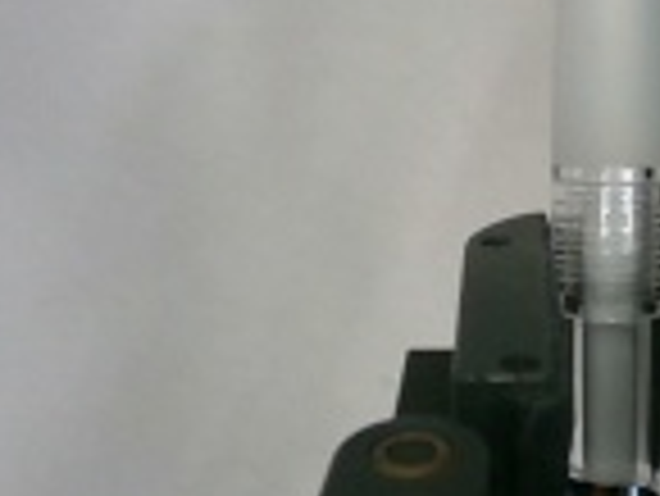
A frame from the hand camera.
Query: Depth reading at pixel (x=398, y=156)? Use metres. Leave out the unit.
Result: 0.185
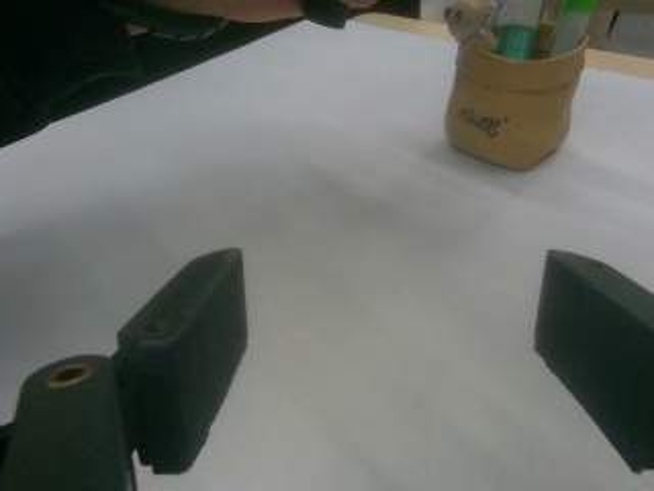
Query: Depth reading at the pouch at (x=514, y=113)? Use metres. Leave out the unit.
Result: 0.272
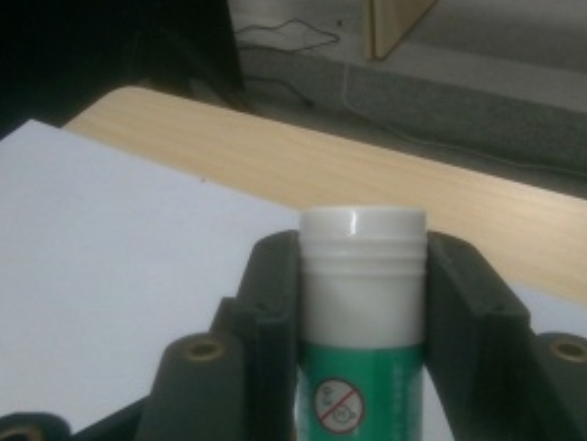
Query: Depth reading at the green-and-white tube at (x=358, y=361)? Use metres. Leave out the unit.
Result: 0.072
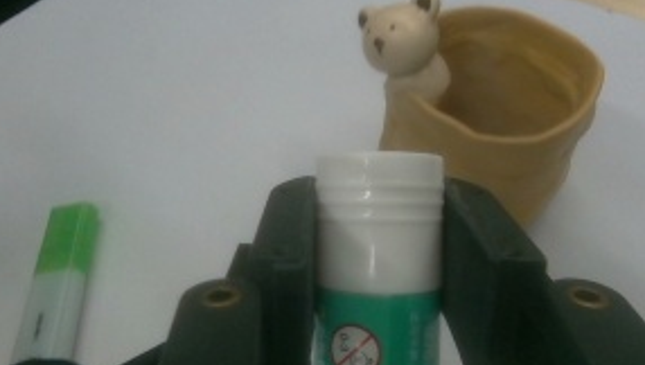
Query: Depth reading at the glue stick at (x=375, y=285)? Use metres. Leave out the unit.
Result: 0.073
